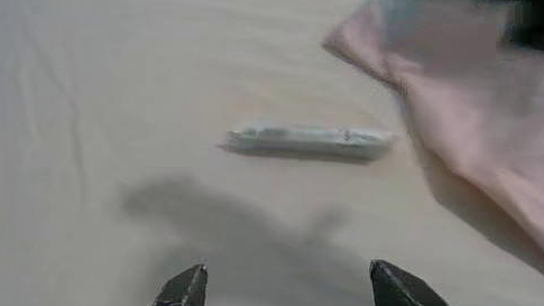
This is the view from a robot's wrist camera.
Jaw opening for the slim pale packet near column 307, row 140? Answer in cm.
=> 2.4 cm
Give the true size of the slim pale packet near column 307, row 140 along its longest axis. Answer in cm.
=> 14.4 cm
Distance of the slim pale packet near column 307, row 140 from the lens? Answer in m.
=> 0.406 m
